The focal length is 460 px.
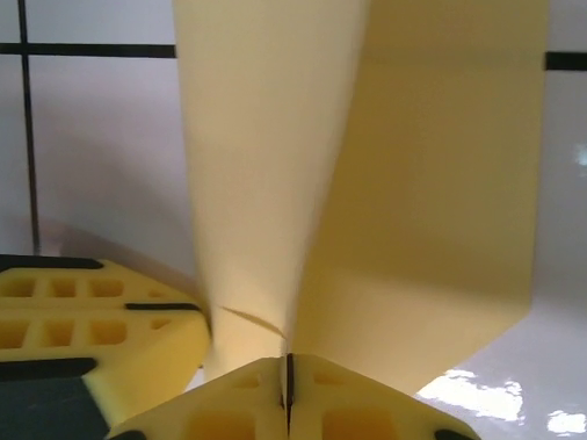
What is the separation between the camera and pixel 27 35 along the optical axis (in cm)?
15.6

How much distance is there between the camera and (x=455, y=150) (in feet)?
0.349

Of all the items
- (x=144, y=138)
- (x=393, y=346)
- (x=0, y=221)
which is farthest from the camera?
(x=0, y=221)

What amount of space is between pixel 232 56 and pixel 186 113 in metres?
0.024

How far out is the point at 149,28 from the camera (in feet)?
0.447

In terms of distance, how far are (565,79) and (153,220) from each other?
12.1 centimetres

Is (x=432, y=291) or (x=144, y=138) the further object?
(x=144, y=138)

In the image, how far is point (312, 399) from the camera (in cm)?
7.4

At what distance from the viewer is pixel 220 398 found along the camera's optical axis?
0.241 feet

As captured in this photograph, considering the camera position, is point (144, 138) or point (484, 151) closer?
point (484, 151)

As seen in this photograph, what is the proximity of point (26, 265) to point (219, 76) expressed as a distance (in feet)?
0.270

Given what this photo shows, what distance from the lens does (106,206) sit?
157 mm

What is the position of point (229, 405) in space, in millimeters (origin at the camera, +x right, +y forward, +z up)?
(-10, 71, -29)

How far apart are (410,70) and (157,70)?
7.7 cm

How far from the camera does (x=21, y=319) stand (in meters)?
0.116

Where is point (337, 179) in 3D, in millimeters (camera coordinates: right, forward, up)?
(11, 118, 10)

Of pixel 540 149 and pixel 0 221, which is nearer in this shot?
pixel 540 149

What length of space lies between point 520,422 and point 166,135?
5.02 inches

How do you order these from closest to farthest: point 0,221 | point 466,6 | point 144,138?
point 466,6 → point 144,138 → point 0,221

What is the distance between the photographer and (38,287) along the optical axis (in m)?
0.131

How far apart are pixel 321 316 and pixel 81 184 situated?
0.097 metres

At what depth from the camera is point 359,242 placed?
120 millimetres

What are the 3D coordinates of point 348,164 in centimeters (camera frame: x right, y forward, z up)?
(1.4, 11.6, 1.4)
